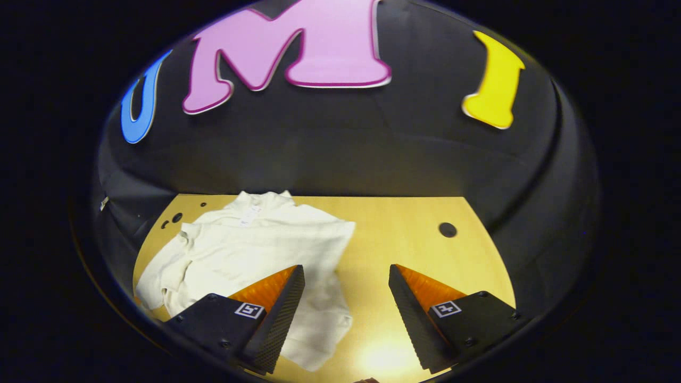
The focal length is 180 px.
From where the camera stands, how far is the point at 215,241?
1.076 ft

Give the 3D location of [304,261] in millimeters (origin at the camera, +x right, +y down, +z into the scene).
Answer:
(-73, 147, 309)

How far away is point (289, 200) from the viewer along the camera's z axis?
0.461m

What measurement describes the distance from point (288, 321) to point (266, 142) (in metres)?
0.332

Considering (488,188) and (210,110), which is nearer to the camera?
(210,110)

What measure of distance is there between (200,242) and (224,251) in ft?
0.274

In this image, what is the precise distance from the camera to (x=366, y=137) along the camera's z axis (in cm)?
30.4

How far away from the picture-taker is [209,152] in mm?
305

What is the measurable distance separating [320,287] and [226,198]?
45.2cm

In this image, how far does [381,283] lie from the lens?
28.9 centimetres

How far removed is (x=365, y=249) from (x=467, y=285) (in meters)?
0.267

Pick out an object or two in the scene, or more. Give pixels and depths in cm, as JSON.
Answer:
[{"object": "table", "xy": [415, 250], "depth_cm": 34.6}, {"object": "sleeve", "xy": [324, 319], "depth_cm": 21.6}]

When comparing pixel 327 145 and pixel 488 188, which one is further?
pixel 488 188

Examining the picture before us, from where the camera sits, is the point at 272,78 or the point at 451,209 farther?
the point at 451,209

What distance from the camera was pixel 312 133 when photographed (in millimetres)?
294

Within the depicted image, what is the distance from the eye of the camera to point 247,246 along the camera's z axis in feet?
1.103

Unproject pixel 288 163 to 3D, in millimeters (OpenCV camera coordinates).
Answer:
(-121, -83, 364)

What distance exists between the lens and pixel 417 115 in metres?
0.256
